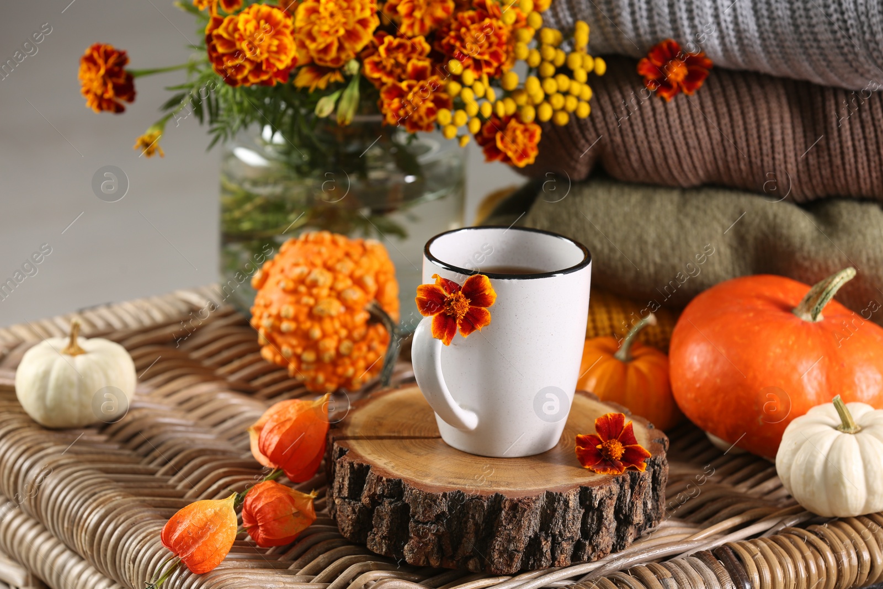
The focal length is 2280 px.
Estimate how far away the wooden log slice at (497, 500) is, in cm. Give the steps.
Edge pixels: (327, 474), (665, 487)
Actual size ≈ 19.8 cm
Size in pixels = sqrt((665 - 327)^2 + (487 - 474)^2) = 338 px
Depth = focal length * actual size / size in pixels = 2280 * 19.8 / 338 = 133.6 cm
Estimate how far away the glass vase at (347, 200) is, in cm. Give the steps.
Edge pixels: (220, 223), (462, 223)
Actual size ≈ 17.0 cm
Size in pixels = 462 - 220 = 242 px
Depth = focal length * actual size / size in pixels = 2280 * 17.0 / 242 = 160.2 cm
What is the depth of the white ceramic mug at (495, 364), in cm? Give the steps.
Edge pixels: (501, 228), (501, 457)
Actual size ≈ 13.5 cm
Size in pixels = 457 - 228 = 229 px
Depth = focal length * actual size / size in pixels = 2280 * 13.5 / 229 = 134.4 cm
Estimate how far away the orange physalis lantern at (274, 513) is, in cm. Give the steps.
Edge pixels: (242, 513), (315, 513)
Actual size ≈ 4.4 cm
Size in pixels = 315 - 242 = 73 px
Depth = focal length * actual size / size in pixels = 2280 * 4.4 / 73 = 137.4 cm
